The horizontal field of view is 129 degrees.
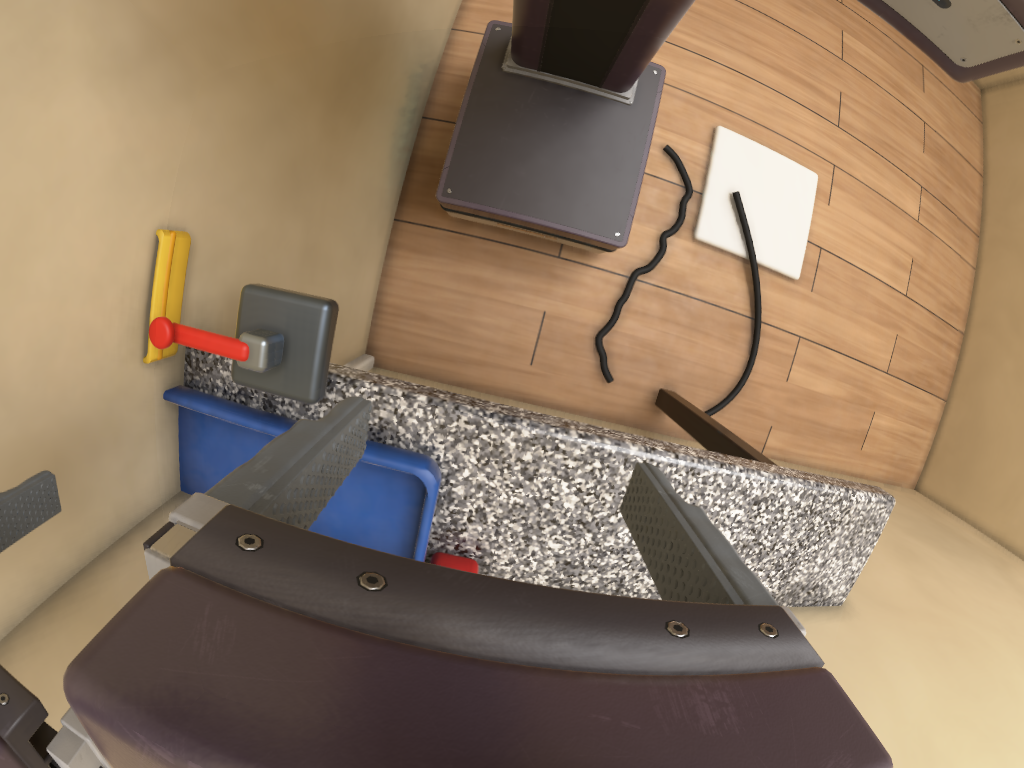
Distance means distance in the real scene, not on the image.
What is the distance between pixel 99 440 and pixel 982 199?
2.53 meters

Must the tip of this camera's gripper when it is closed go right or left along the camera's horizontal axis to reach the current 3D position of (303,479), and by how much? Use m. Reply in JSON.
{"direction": "left", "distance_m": 0.050}

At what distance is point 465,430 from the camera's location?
15.92 inches

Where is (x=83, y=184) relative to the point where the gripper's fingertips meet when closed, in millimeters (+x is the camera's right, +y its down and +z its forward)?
(-289, -167, 8)

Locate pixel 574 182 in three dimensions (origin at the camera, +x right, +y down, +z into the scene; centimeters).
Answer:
(12.3, -39.5, 82.8)

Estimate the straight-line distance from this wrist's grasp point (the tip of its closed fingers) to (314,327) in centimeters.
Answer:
23.1

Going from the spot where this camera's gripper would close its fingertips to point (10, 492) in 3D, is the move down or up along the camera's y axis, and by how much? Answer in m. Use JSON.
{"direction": "down", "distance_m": 0.023}

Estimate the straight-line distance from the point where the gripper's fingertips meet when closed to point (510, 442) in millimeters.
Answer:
226

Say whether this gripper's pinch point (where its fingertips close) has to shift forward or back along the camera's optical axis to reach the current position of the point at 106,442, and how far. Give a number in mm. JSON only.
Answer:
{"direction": "forward", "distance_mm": 93}

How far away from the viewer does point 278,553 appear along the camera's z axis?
0.06 m

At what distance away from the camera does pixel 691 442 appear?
1.20m

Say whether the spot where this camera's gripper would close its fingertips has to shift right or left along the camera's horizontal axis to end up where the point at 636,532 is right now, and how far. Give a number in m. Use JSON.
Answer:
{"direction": "right", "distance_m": 0.053}

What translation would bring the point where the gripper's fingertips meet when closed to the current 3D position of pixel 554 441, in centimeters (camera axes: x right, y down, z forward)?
(4.3, 2.1, 22.6)

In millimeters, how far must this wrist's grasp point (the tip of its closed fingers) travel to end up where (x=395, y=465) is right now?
216

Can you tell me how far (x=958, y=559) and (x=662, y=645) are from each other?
4.309 feet

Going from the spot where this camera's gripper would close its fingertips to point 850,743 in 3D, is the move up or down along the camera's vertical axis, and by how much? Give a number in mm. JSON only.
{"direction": "down", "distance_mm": 22}

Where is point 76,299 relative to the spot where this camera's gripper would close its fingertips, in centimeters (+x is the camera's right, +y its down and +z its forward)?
(-30.9, -9.2, 3.4)

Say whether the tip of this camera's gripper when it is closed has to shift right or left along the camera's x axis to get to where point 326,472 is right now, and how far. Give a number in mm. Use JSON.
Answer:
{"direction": "left", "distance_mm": 52}

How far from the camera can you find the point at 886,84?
3.126 feet

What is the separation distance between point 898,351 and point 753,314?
665 mm
